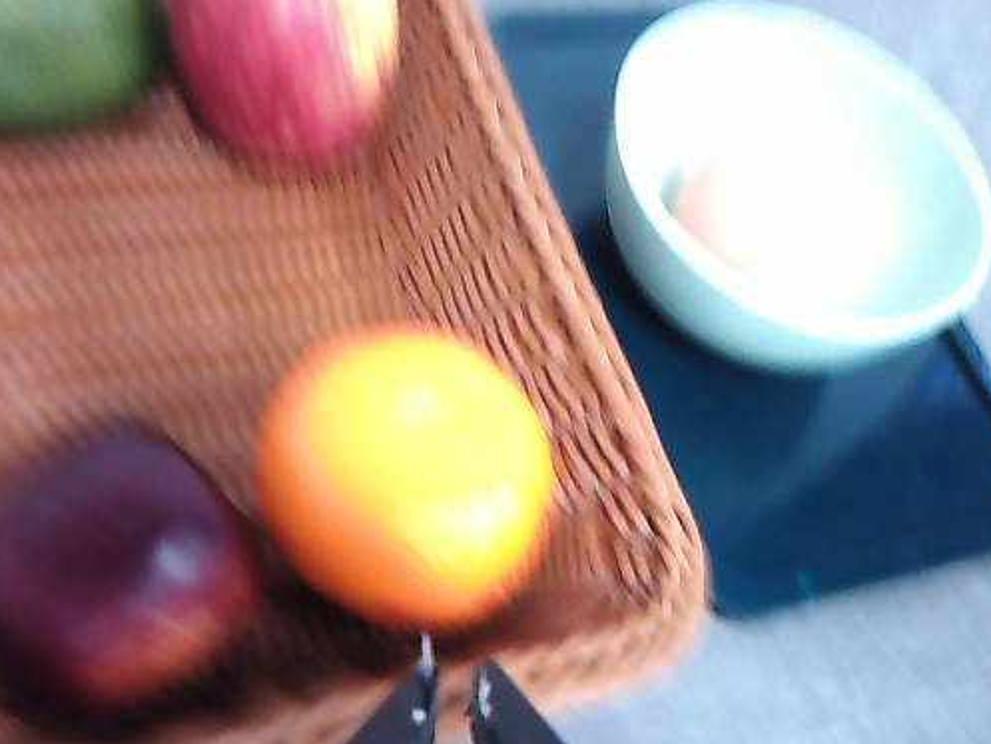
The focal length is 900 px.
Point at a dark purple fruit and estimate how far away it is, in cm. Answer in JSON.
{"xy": [112, 573], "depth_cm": 19.4}
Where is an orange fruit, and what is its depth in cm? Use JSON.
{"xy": [405, 463], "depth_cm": 21.9}
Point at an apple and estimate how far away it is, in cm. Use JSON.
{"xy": [286, 74], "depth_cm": 27.0}
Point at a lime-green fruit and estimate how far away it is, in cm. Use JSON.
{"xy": [10, 64], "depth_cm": 26.4}
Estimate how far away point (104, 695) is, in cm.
19.7
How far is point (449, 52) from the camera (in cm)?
30.3
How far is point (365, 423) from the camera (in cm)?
22.4
